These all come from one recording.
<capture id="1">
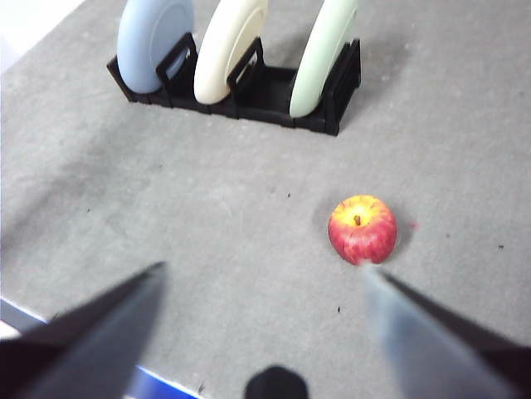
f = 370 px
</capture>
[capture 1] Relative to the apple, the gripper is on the left.
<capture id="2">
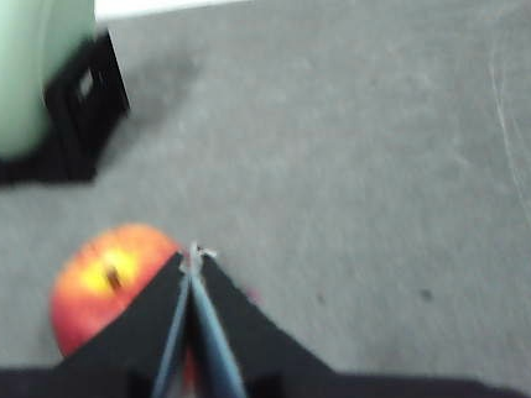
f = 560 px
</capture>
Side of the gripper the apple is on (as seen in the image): left
